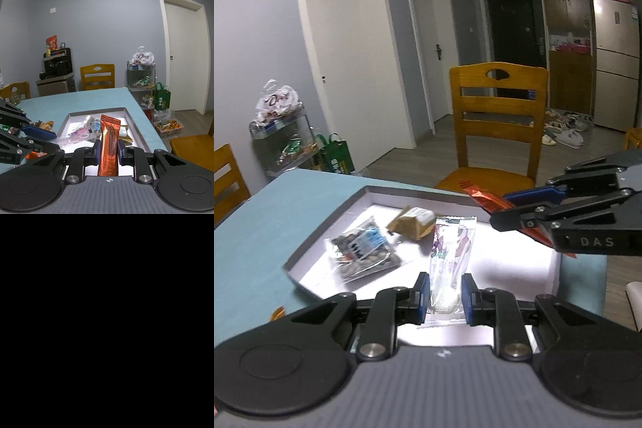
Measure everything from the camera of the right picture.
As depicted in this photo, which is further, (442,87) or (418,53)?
(442,87)

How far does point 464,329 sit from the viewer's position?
217 mm

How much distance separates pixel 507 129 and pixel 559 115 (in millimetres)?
2517

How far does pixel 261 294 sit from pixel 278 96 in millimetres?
1294

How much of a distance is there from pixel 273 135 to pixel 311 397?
1.62 meters

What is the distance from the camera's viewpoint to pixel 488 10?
2812 mm

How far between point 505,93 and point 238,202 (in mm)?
3355

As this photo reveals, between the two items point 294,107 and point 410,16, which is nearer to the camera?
point 294,107

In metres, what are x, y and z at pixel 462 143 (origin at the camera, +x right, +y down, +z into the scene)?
(0.159, -0.332, 1.111)

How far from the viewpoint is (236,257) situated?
0.39m

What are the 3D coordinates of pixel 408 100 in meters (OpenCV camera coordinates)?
(-0.218, -1.197, 2.401)

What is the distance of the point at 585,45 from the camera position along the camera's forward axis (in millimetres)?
2185

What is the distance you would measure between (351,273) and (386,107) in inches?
91.49

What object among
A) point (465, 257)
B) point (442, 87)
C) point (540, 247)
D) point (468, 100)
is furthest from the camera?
point (442, 87)

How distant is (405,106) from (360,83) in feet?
1.85

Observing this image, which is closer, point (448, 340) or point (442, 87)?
point (448, 340)

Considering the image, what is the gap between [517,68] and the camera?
84.2 cm

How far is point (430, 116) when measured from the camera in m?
2.84

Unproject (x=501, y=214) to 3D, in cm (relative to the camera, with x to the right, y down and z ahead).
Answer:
(5.9, 0.0, 18.9)

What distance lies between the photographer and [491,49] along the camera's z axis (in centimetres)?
327.6

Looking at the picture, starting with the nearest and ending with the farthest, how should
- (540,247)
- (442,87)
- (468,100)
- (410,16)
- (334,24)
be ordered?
(540,247) < (468,100) < (334,24) < (410,16) < (442,87)

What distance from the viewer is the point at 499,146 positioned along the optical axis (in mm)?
2369

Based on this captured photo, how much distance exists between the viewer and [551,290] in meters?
0.22
